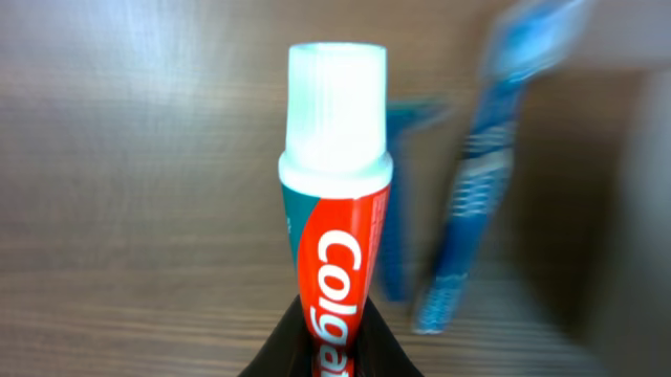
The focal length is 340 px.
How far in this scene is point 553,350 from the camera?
0.226 m

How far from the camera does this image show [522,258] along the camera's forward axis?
20.4 cm

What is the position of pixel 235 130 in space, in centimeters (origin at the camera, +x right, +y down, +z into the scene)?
(-5.2, -3.0, 17.5)

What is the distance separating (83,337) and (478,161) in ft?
0.845

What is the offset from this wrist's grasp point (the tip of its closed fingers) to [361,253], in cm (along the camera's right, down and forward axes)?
(0.5, -2.2, -3.3)

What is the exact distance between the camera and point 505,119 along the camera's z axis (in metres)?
0.174

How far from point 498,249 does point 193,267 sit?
0.591ft

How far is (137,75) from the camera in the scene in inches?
6.54

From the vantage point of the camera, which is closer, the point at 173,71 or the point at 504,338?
the point at 173,71

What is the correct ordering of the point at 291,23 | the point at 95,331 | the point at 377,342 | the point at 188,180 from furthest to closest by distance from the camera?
the point at 95,331 > the point at 188,180 > the point at 291,23 > the point at 377,342

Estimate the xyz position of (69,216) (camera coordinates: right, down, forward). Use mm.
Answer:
(-148, 15, 186)

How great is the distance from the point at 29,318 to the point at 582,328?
0.349 meters

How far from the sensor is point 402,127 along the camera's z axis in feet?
0.583

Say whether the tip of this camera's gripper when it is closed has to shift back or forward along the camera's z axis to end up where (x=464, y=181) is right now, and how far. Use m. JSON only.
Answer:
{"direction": "forward", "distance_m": 0.085}

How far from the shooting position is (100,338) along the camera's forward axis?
0.211 metres

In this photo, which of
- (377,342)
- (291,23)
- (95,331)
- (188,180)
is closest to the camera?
(377,342)

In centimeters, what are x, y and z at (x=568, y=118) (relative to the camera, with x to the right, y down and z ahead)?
(12.4, -3.8, 17.9)

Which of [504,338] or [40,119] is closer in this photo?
[40,119]

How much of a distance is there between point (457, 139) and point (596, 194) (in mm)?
90

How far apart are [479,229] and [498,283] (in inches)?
1.92

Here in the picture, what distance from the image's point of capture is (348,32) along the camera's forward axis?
0.536 feet

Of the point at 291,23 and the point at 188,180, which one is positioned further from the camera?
the point at 188,180

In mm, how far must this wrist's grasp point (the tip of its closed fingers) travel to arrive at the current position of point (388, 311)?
128

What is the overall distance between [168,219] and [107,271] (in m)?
0.052

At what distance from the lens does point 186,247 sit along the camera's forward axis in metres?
0.194

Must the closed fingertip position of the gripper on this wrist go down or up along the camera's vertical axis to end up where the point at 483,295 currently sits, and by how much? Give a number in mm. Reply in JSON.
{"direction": "down", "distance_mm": 33}

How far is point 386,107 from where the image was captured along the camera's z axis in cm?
17.5
